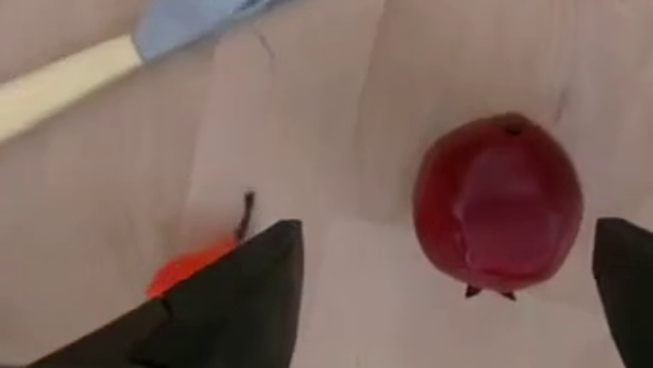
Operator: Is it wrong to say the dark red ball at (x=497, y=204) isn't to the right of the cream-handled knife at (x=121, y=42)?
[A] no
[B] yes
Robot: B
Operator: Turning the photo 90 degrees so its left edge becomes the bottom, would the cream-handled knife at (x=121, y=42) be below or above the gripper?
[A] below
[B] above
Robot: A
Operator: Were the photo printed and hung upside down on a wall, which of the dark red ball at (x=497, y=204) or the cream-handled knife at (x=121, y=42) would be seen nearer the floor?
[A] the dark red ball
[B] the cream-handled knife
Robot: B
